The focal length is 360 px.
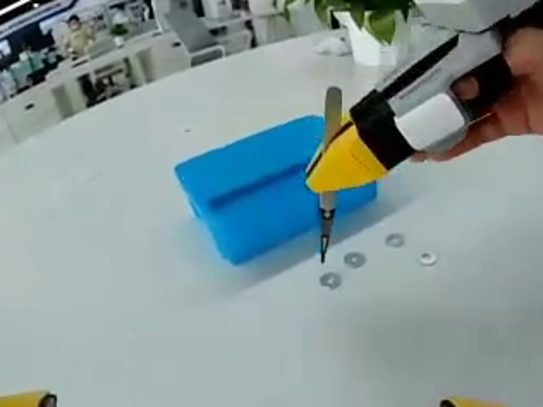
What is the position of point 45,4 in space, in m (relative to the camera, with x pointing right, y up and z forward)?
(-2.909, 2.692, 3.544)

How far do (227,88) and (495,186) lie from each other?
1.969 ft

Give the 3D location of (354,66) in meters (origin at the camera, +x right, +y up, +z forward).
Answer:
(0.187, 0.305, 0.748)

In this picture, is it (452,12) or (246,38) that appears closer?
(452,12)

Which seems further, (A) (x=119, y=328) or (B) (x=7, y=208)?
(B) (x=7, y=208)

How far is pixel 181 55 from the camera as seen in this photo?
2.390 meters

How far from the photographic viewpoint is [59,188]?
1.696 feet

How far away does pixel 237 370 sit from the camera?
8.46 inches

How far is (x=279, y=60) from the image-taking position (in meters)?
0.906

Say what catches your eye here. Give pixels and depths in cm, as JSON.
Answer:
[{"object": "washer", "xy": [329, 279], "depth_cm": 26.7}, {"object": "tweezers", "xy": [327, 222], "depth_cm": 23.4}]

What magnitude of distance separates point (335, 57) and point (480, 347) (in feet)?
2.617

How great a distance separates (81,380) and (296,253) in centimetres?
20.1

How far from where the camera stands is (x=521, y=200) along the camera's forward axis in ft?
0.968

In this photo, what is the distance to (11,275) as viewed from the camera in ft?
1.130

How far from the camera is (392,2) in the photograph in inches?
23.22

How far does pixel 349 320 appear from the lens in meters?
0.233

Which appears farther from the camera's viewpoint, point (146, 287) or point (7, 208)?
point (7, 208)

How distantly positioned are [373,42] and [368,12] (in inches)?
3.40
